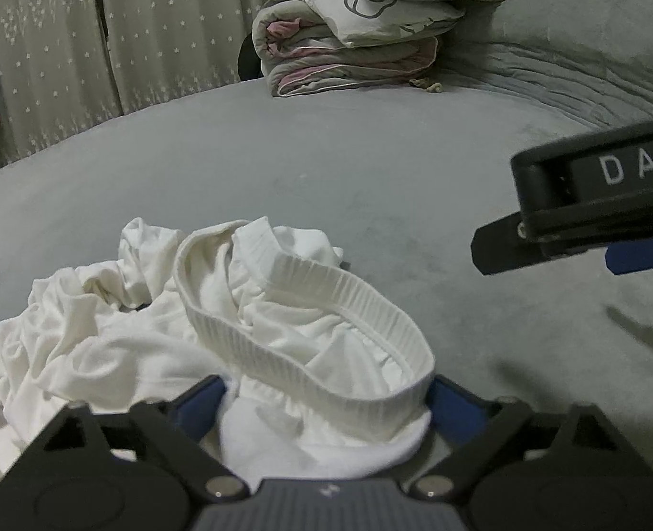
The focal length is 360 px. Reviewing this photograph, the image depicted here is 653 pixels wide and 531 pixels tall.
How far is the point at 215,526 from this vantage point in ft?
0.143

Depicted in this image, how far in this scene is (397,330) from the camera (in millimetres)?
155

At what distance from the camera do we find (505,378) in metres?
0.151

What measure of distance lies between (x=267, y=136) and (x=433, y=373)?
1.568ft

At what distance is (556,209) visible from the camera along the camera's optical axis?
0.068 meters

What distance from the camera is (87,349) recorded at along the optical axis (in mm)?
141

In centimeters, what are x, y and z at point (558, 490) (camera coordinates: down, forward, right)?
(4.0, 4.5, 4.3)

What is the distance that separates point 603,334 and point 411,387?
140 mm

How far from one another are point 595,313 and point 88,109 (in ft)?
8.632

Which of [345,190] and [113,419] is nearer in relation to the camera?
[113,419]

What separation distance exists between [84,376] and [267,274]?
10.4cm

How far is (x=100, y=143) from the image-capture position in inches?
30.73

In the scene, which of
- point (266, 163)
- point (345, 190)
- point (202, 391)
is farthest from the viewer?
point (266, 163)

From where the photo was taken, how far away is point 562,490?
0.045 m

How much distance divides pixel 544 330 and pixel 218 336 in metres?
0.172

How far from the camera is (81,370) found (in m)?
0.137

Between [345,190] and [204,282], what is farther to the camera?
[345,190]

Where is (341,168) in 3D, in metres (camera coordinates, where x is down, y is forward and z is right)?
(-0.104, 0.374, 0.016)

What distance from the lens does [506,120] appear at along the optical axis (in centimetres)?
50.6

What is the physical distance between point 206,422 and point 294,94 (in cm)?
86.6

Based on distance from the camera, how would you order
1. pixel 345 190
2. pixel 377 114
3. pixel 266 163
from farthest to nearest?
pixel 377 114, pixel 266 163, pixel 345 190

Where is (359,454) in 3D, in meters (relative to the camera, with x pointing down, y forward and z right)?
(0.066, 0.112, 0.012)

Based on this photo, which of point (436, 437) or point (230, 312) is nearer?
point (436, 437)
